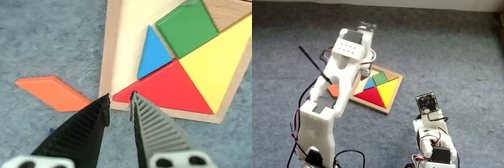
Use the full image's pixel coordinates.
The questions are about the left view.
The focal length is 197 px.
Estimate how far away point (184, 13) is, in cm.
14.8
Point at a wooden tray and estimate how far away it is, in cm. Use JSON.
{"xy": [117, 19], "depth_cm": 15.7}
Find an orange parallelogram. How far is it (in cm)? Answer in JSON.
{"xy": [52, 92], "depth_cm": 18.1}
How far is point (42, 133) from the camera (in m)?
0.22
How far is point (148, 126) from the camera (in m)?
0.10
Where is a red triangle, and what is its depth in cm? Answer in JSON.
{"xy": [170, 91], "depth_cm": 17.7}
